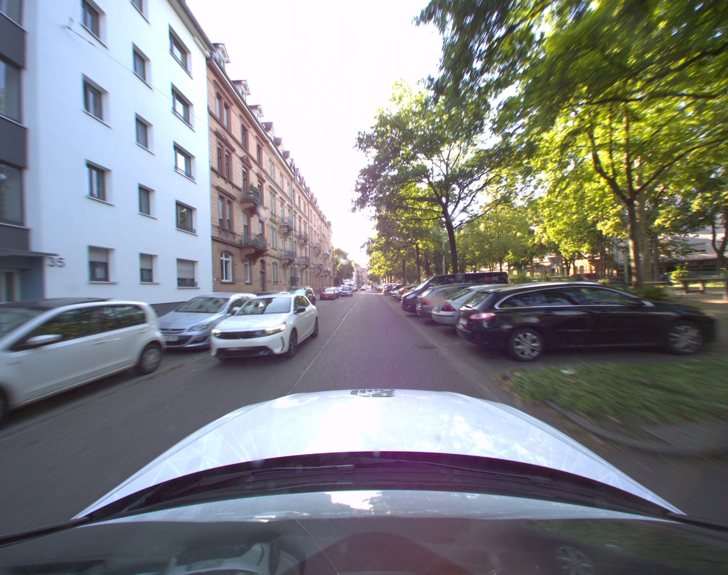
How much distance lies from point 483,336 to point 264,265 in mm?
24207

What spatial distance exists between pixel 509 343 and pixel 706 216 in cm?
4712

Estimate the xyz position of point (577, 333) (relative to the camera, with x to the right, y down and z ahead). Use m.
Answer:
(4.14, 0.93, 5.40)

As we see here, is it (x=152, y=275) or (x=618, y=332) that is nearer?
(x=618, y=332)

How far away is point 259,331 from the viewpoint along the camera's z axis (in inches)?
223

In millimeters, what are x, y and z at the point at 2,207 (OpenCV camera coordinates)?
(-10279, -2168, 7645)

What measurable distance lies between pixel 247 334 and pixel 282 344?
2.46 ft

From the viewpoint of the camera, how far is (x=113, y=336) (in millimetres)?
4598

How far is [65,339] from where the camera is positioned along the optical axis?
3.92 metres

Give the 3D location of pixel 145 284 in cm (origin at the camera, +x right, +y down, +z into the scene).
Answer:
(-974, -5, 1184)

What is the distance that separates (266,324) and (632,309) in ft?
23.6

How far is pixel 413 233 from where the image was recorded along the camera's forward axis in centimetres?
2424

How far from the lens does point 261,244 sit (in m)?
25.0

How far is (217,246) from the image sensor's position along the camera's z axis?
17832 mm

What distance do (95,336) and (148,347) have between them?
113cm

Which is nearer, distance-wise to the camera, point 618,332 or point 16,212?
point 618,332

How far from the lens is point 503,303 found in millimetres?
5335

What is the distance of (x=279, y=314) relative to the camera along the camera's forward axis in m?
6.37

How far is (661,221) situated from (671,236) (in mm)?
19644

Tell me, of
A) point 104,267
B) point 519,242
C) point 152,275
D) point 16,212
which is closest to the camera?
point 16,212

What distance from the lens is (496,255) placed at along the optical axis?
28.3m

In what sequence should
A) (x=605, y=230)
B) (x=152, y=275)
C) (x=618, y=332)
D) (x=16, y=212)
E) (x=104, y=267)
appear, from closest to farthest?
(x=618, y=332) < (x=16, y=212) < (x=104, y=267) < (x=152, y=275) < (x=605, y=230)

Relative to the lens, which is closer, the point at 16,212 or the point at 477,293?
the point at 477,293
